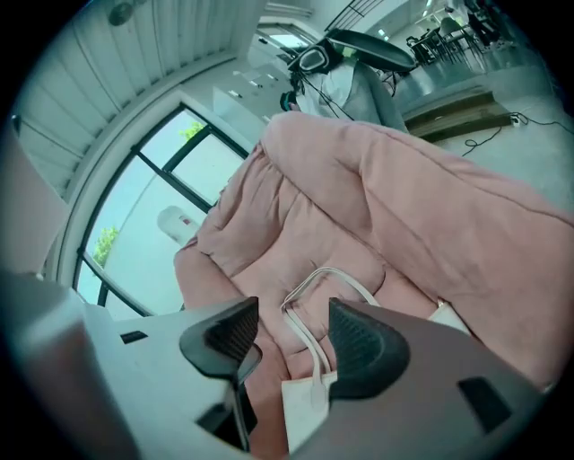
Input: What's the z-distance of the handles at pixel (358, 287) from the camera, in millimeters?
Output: Approximately 290mm.
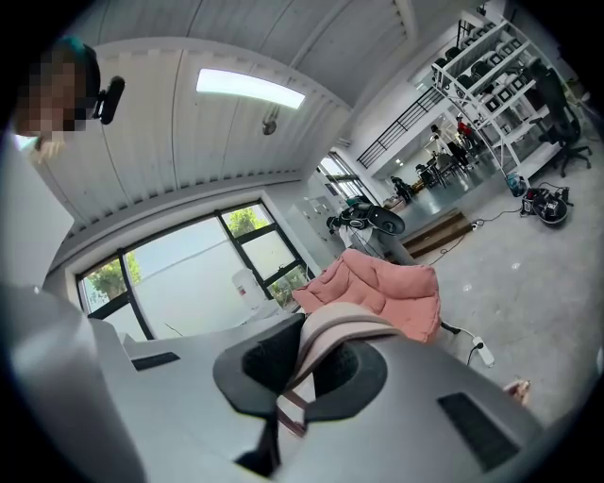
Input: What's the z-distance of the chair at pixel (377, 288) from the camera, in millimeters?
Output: Approximately 1009mm.
